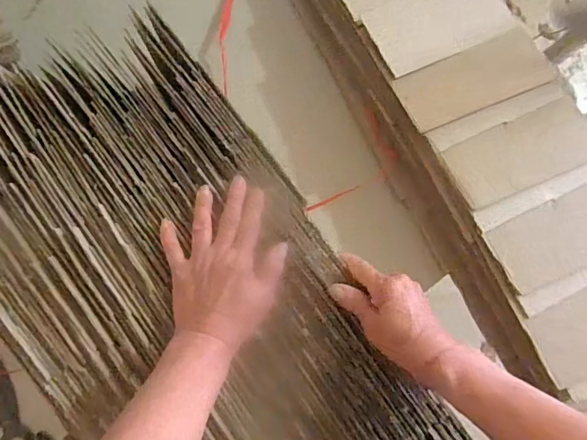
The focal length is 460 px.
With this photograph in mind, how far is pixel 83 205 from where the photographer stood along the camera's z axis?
450mm

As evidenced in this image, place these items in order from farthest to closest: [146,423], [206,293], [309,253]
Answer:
[309,253] > [206,293] > [146,423]

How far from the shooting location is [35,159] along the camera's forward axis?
1.493 feet

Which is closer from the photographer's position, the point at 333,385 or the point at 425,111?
the point at 333,385

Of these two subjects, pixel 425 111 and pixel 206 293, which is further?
pixel 425 111

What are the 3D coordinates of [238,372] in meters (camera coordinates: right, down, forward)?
(-0.052, 0.141, 0.437)

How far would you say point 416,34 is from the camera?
2.002 feet

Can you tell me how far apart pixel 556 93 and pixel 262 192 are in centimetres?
41.5

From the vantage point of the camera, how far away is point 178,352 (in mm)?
380

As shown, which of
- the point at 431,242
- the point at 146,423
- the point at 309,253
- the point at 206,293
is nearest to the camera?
the point at 146,423

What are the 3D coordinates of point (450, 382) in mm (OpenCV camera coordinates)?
(122, 127, 387)

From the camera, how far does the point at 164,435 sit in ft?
1.032

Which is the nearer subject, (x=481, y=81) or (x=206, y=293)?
(x=206, y=293)

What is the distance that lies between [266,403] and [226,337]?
81 mm

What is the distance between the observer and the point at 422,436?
0.454 meters

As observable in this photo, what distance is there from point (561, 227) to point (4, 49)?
2.311ft

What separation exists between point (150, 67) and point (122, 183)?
13.3 cm

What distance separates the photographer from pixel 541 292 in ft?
1.912

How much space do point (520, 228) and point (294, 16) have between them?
0.437 m

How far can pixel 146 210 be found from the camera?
45.6cm

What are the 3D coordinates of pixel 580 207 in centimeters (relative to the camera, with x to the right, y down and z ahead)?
(34.8, -1.7, 60.3)

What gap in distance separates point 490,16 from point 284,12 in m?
0.291

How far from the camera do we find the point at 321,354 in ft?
1.466
